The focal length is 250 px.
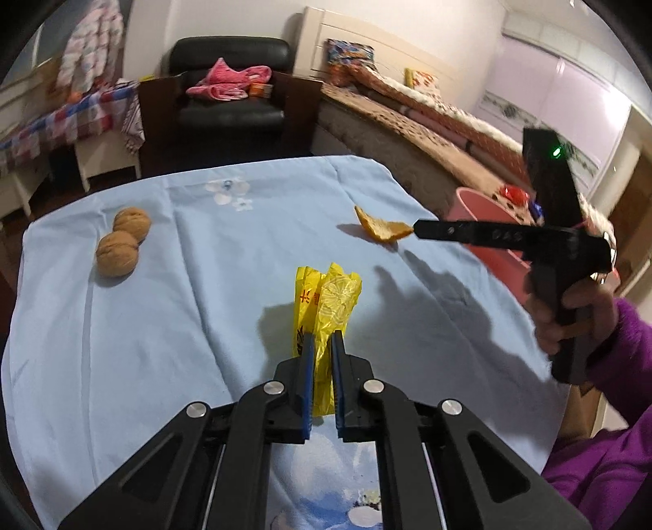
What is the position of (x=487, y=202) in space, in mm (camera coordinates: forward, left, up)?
(398, -318, 145)

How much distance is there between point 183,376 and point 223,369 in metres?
0.027

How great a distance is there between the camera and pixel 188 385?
0.408ft

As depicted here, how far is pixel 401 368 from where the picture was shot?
0.168 meters

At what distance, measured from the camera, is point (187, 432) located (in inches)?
2.02

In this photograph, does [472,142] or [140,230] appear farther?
[472,142]

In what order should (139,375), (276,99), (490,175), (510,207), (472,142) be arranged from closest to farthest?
(139,375)
(510,207)
(490,175)
(472,142)
(276,99)

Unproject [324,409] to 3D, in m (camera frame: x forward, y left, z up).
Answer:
(0.116, 0.000, -0.067)

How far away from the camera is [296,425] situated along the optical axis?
0.211 feet

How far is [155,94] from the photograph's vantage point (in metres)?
0.698

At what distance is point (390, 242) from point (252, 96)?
1434 millimetres

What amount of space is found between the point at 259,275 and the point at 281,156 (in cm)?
126.1

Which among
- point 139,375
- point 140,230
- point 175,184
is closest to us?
point 139,375

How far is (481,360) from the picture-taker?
187 millimetres

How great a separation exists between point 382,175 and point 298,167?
0.134 metres

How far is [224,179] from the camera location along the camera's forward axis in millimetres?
244

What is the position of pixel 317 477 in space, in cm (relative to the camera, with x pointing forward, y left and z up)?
(10.7, 0.4, -11.2)

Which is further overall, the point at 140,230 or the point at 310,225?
the point at 310,225

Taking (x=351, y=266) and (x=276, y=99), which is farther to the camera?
(x=276, y=99)

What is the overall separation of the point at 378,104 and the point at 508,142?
2.238ft

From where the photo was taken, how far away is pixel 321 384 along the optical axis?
4.46 inches

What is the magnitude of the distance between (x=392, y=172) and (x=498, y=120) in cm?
256.8

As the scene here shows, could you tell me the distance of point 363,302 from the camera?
20.2cm
